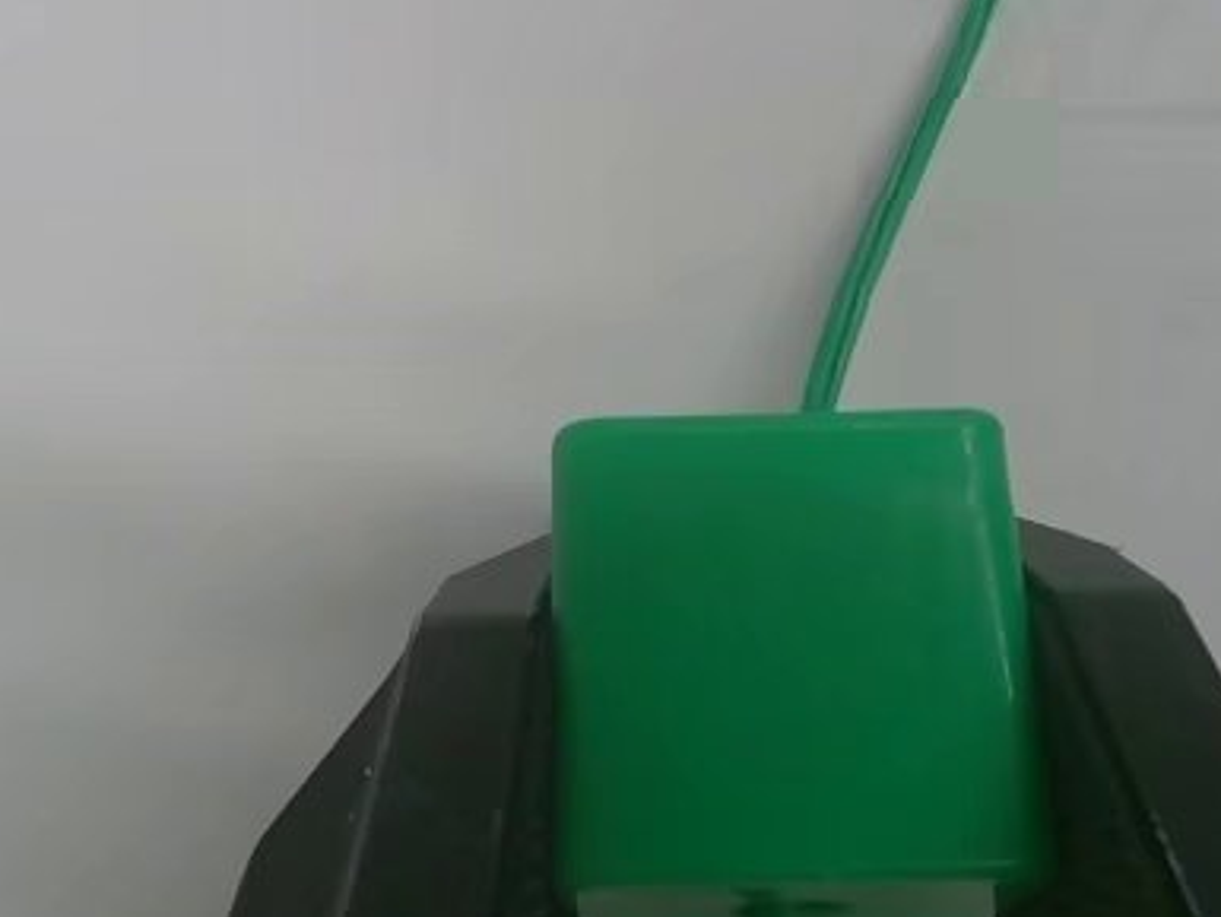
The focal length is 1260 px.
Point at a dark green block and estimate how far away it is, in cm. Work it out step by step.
Location: (791, 648)
Edges: (562, 679), (1022, 662)
Span in the image = sqrt((1022 - 562)^2 + (679 - 662)^2) = 460 px
Physical span ≈ 2.7 cm
Depth = focal length * physical span / span in the image = 1260 * 2.7 / 460 = 7.4 cm
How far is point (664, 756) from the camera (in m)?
0.07
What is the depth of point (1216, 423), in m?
0.11
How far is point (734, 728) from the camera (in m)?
0.07
